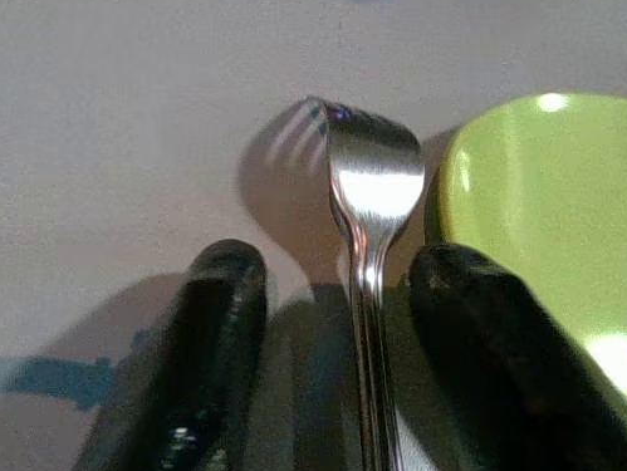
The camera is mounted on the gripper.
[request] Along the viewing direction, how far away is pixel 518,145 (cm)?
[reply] Depth: 15.4 centimeters.
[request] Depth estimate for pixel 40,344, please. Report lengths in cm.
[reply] Depth: 8.5 centimeters.
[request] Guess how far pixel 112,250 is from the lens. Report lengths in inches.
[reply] Pixel 112,250 sits about 3.9 inches away.
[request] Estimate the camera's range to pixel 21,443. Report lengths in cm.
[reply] Its depth is about 7.7 centimeters.
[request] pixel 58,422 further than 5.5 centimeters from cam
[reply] Yes
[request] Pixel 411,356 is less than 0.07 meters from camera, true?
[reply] No
